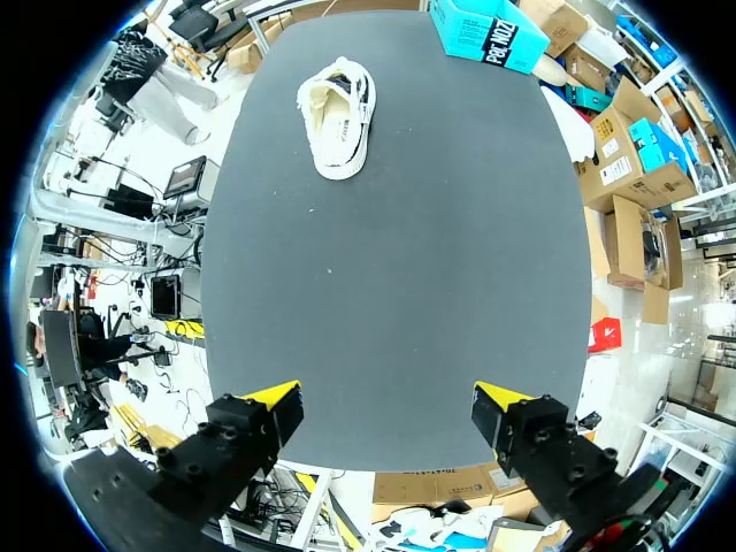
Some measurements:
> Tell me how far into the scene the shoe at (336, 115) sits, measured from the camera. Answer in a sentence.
The image puts the shoe at (336, 115) at a depth of 31.2 cm.
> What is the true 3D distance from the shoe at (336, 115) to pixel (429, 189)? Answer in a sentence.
The shoe at (336, 115) and pixel (429, 189) sit about 20.2 cm from each other.
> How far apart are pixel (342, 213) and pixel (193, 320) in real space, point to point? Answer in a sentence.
Pixel (342, 213) and pixel (193, 320) sit about 115.1 cm from each other.
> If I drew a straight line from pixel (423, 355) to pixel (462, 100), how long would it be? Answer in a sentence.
Pixel (423, 355) and pixel (462, 100) sit about 45.8 cm from each other.
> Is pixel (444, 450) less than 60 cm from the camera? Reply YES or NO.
YES
